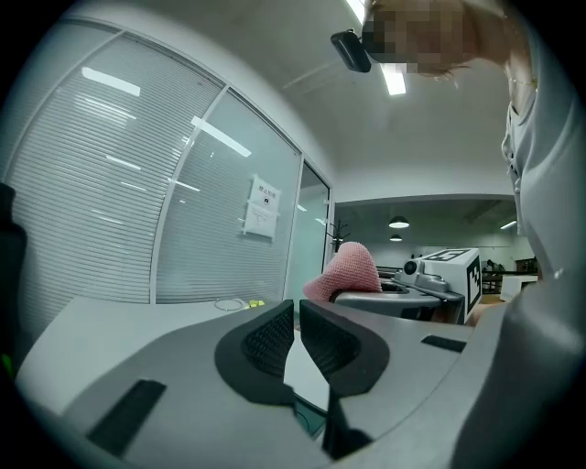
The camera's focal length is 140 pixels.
* **distance from the spot at (327, 308) to the paper notice at (261, 212):** 42 in
* **the paper notice at (261, 212) depth estimate:** 43 in
* **nearer item, the spot at (327, 308) vs the spot at (257, 292):** the spot at (327, 308)
* **the spot at (211, 241) observed depth:** 31 in
* **the spot at (311, 181) depth (from camera):** 72 in
